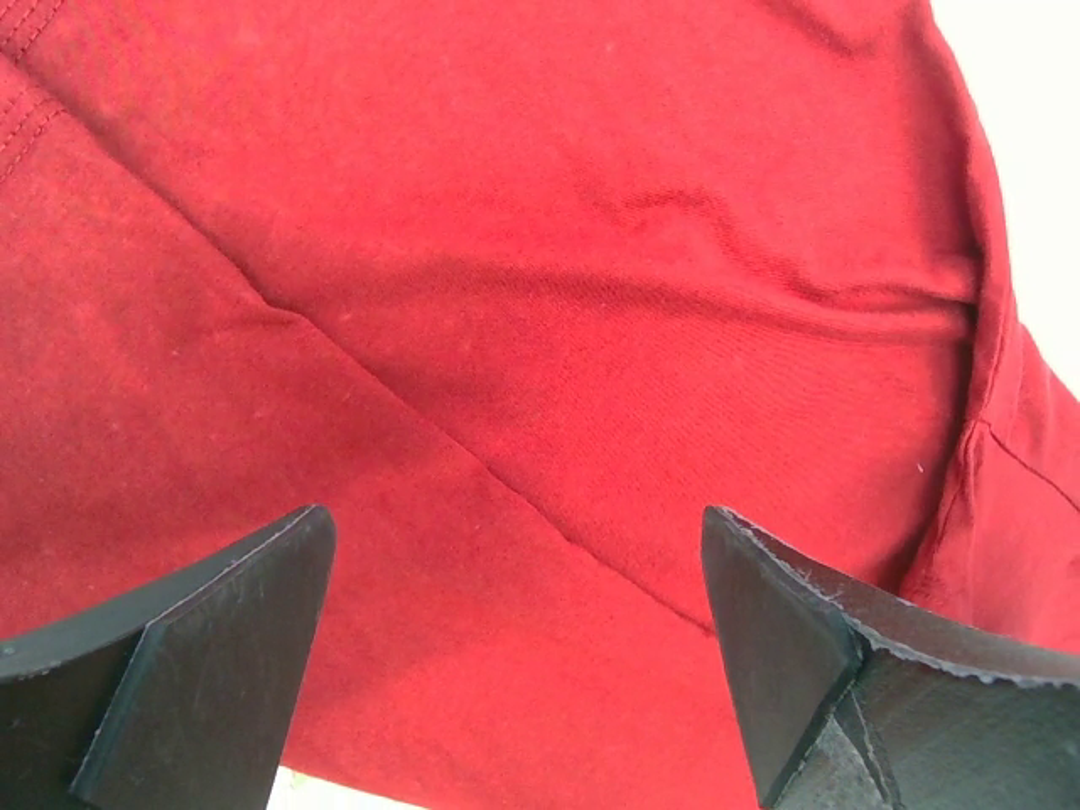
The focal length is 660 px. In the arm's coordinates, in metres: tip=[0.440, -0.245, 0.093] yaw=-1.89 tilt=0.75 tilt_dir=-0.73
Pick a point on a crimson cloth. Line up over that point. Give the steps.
Crimson cloth: pixel (518, 282)
Spot straight below the gripper: (444, 449)
Gap right in the picture ~ 0.025 m
Gap up in the picture ~ 0.055 m
Picture right, in the arm's axes = (cos(yaw), sin(yaw)) = (cos(-1.89), sin(-1.89)) = (-0.314, -0.949)
Picture up, in the arm's axes = (-sin(yaw), cos(yaw)) = (0.949, -0.314)
Move = gap right * picture right + gap up * picture up = 0.025 * (-0.314, -0.949) + 0.055 * (0.949, -0.314) = (0.044, -0.041) m
Target = tip + move = (0.440, -0.245) + (0.044, -0.041) = (0.484, -0.286) m
Length of the move = sqrt(0.044**2 + (-0.041)**2) = 0.060 m
Lined up already (within 0.02 m)? 0.060 >= 0.02, so no
